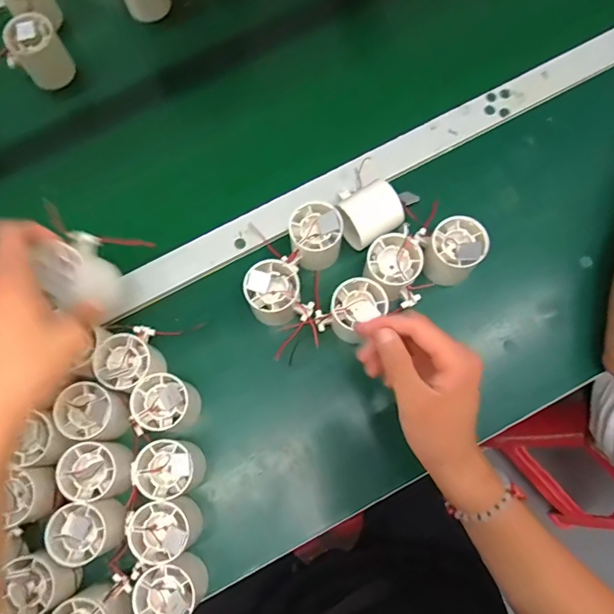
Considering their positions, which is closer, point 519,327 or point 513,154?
point 519,327

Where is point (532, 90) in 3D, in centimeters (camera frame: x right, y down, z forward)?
(26.5, -24.9, 56.4)

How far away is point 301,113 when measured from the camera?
3.191ft

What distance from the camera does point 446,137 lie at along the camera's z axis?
0.55 metres

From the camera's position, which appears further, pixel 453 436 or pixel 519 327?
pixel 519 327

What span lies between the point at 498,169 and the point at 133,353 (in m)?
0.46

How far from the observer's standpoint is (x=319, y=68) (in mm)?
921

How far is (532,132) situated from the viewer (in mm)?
551

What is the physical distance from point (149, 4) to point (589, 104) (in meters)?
0.54

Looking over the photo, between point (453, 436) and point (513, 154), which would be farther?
point (513, 154)

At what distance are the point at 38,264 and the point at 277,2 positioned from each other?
752 millimetres

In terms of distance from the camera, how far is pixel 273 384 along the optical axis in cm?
53.4

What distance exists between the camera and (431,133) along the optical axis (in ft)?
1.83

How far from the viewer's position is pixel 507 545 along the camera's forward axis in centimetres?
33.5

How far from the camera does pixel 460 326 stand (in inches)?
18.80

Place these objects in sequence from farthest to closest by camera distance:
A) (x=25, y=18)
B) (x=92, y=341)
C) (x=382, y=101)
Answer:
(x=382, y=101), (x=25, y=18), (x=92, y=341)

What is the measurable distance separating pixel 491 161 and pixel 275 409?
1.271 ft

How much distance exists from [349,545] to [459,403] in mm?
364

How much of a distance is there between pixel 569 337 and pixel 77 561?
0.53 meters

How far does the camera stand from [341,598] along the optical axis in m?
0.48

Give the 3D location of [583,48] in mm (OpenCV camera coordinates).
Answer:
(334, -306, 585)

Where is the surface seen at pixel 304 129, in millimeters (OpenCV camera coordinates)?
(-5, -361, 986)

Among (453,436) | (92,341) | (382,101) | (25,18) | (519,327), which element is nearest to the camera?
(453,436)
